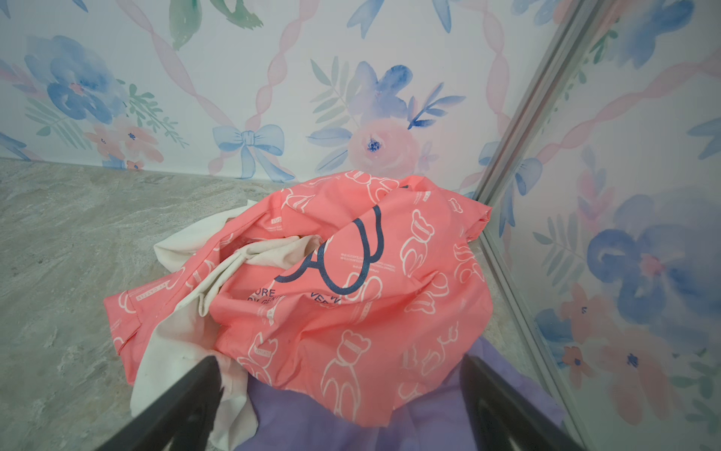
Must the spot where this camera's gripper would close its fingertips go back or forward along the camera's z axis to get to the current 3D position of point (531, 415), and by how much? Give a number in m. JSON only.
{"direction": "back", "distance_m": 0.031}

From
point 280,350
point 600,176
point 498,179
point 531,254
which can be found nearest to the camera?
point 280,350

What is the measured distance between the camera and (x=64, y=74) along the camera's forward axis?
17.46 inches

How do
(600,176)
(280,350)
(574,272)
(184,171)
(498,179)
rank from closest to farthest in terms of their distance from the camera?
(280,350) < (600,176) < (574,272) < (498,179) < (184,171)

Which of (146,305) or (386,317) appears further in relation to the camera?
(146,305)

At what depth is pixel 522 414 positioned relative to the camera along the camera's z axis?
6.4cm

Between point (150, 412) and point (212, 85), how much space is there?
511mm

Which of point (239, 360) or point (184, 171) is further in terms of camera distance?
point (184, 171)

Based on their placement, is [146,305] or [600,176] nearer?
[146,305]

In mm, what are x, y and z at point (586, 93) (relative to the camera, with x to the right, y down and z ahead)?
(346, -175, 356)

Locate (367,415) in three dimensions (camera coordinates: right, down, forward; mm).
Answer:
(18, 126, 178)

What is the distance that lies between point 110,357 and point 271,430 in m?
0.21

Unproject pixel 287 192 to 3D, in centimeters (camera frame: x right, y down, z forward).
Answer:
(-6.2, -3.5, 28.6)

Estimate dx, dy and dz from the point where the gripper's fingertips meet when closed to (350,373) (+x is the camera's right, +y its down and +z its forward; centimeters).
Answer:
(0.7, 5.5, 9.7)

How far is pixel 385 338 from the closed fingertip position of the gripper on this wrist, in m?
0.12

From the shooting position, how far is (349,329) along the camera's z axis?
8.70 inches

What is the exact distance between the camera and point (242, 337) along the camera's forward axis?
0.734 ft

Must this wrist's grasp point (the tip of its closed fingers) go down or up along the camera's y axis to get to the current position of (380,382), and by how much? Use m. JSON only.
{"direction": "down", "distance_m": 0.056}

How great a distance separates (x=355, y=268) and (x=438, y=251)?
0.334 feet

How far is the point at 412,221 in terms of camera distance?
9.93 inches

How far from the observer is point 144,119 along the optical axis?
492mm

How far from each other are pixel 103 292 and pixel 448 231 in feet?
1.50

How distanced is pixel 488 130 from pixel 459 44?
0.527ft

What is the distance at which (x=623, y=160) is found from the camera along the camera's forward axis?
0.996ft

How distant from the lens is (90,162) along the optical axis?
0.55m

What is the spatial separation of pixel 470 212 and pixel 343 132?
0.890 feet

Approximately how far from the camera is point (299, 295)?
0.684 ft
